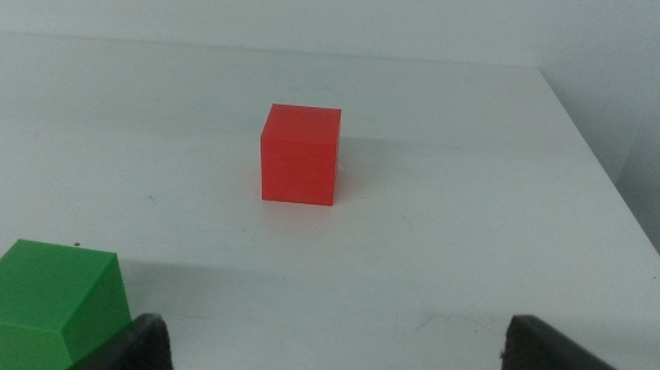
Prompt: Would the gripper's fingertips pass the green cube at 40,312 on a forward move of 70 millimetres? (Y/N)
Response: N

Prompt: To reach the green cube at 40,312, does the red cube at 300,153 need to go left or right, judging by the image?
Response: Left

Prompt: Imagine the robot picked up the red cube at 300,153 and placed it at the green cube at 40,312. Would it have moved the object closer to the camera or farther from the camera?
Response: Closer

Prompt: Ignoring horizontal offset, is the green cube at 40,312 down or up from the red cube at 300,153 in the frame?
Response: Down

